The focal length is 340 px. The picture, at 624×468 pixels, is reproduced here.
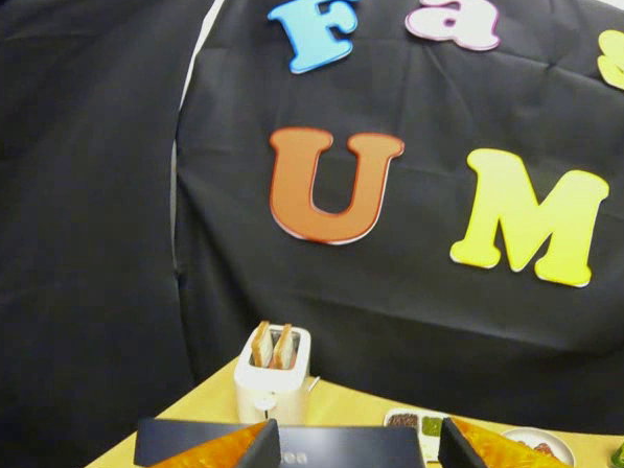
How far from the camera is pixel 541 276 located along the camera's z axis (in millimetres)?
582

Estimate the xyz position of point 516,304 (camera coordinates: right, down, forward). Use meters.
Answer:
(0.440, 0.162, 0.606)

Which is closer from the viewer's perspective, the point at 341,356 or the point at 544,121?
the point at 544,121

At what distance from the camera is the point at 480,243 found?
63.2 centimetres

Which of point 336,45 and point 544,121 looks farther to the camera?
point 336,45

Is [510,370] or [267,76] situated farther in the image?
[267,76]

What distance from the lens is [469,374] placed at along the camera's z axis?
2.117 ft

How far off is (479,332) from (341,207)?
445mm

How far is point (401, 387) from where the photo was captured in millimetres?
709

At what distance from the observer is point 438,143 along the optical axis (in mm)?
650

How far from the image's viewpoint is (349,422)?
1.712 ft

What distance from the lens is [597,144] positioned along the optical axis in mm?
504

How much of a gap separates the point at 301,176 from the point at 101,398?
857mm

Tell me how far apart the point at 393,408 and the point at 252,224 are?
0.576 m

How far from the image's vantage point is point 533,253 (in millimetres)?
589

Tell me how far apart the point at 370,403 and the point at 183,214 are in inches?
28.38

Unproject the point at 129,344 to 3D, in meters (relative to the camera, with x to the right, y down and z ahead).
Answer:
(-0.519, 0.311, 0.774)

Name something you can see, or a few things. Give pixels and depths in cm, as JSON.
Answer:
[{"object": "white toaster", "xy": [271, 380], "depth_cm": 45.6}]
